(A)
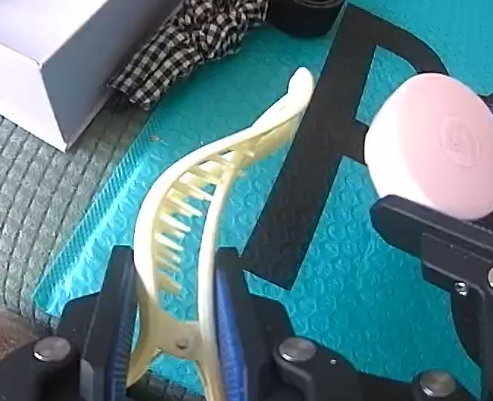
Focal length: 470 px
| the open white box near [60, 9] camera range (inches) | 9.1 |
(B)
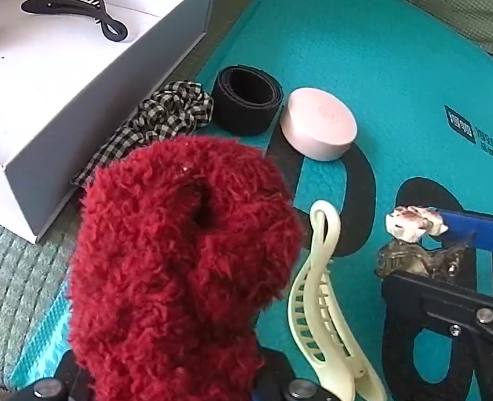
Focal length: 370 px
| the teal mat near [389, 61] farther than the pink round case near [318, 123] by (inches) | 5.0 |
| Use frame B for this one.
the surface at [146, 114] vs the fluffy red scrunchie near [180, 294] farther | surface at [146, 114] |
